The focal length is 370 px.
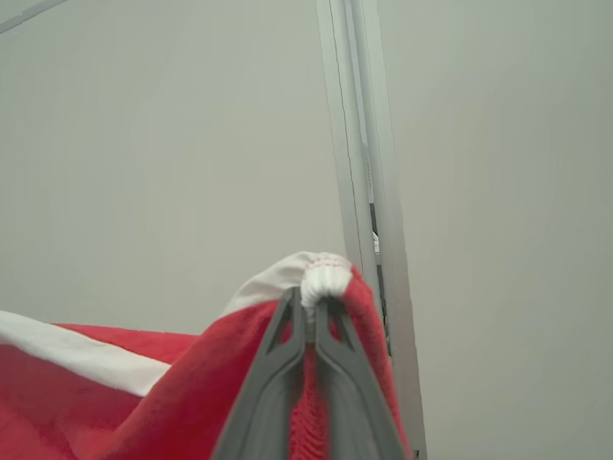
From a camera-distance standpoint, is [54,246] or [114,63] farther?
[54,246]

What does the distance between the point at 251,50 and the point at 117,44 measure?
0.241 meters

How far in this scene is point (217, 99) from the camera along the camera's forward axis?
21.33 inches

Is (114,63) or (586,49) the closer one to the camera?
(586,49)

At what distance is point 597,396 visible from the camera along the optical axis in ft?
1.226

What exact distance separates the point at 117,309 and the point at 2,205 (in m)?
0.342

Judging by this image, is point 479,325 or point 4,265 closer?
point 479,325

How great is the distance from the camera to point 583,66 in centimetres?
39.9

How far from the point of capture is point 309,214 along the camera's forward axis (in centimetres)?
51.0

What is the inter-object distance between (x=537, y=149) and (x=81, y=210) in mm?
700

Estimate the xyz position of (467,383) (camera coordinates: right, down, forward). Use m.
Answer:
(0.196, 0.187, 0.427)

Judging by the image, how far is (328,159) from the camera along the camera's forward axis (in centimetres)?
49.8

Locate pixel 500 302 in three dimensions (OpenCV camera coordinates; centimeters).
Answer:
(22.8, 8.5, 42.2)

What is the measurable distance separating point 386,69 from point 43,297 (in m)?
0.725

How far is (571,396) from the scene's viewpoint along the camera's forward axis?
15.09 inches

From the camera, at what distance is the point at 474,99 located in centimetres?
44.0

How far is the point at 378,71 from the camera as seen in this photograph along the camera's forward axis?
0.473 m

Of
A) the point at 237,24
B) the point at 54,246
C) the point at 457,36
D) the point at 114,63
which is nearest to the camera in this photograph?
the point at 457,36

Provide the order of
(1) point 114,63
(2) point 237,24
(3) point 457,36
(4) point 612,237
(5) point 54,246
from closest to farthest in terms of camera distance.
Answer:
(4) point 612,237
(3) point 457,36
(2) point 237,24
(1) point 114,63
(5) point 54,246

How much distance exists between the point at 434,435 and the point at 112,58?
0.733 meters

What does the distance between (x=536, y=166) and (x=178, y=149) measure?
486mm

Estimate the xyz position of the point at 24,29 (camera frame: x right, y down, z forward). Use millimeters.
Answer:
(-513, -365, 672)

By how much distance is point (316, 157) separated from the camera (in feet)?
1.649
